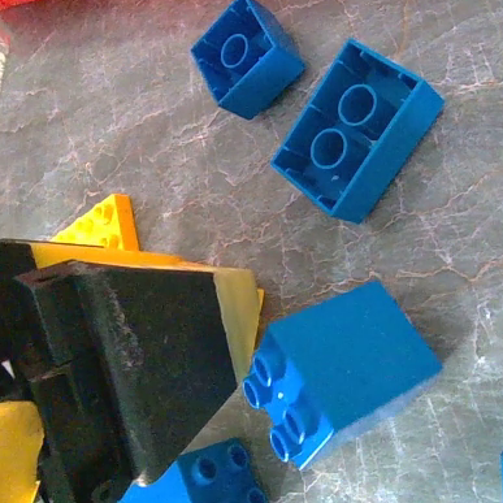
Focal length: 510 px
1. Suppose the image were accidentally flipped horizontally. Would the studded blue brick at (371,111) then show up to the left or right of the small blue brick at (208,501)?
left
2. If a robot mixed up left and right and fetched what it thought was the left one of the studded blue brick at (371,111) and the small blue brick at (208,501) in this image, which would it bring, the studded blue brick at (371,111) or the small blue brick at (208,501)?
the studded blue brick
